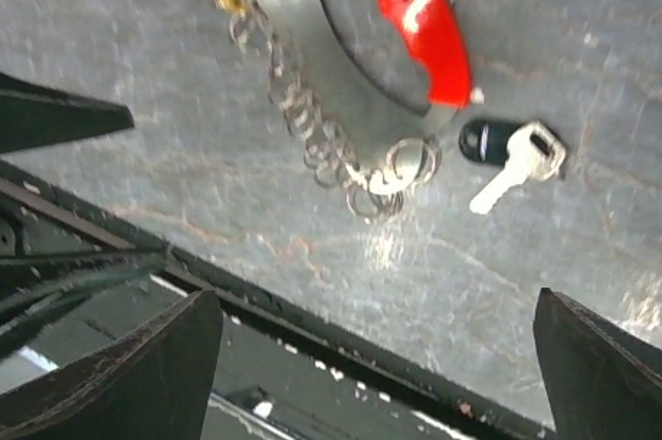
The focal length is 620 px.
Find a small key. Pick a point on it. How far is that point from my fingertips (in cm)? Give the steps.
Where the fingertips would meet: at (376, 305), depth ≈ 14.9 cm
Small key: at (533, 147), depth ≈ 28.4 cm
Ahead = object depth - fingertip depth = 28.4 - 14.9 = 13.5 cm
Right of the fingertips ≈ 7.0 cm
Down from the fingertips ≈ -5.6 cm
Straight-line distance = sqrt(ahead^2 + right^2 + down^2) = sqrt(13.5^2 + 7.0^2 + (-5.6)^2) = 16.2 cm
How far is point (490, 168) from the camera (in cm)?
30.0
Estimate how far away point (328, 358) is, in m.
0.375
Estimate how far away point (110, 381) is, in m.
0.092
